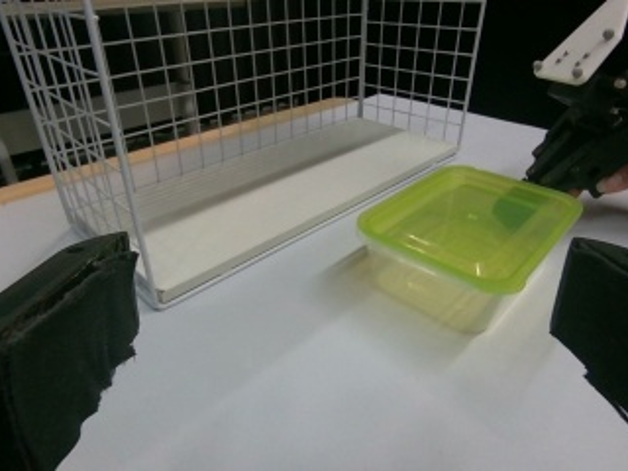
| pixel 313,413 depth estimate | 22.0 centimeters |
| distance pixel 379,364 to pixel 473,426 | 5.8 centimeters |
| pixel 110,348 depth | 7.8 centimeters |
